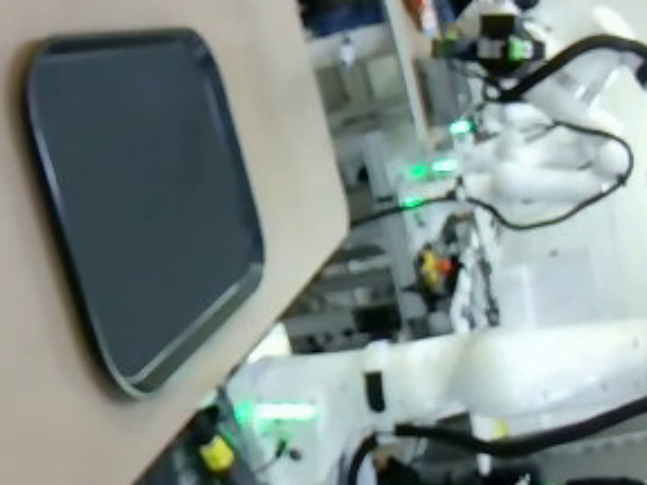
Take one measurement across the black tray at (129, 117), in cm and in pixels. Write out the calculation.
Physical size ≈ 26.1 cm
Opposite edges: (105, 34), (191, 353)
Size in the image = sqrt((191 - 105)^2 + (353 - 34)^2) = 330 px
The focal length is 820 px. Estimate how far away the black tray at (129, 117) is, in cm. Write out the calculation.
Depth = focal length * physical size / size in the image = 820 * 26.1 / 330 = 64.9 cm
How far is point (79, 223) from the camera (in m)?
0.550
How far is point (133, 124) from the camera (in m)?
0.647
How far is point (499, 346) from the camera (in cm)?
96.3
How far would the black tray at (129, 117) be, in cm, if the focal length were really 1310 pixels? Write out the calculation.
Depth = focal length * physical size / size in the image = 1310 * 26.1 / 330 = 103.6 cm
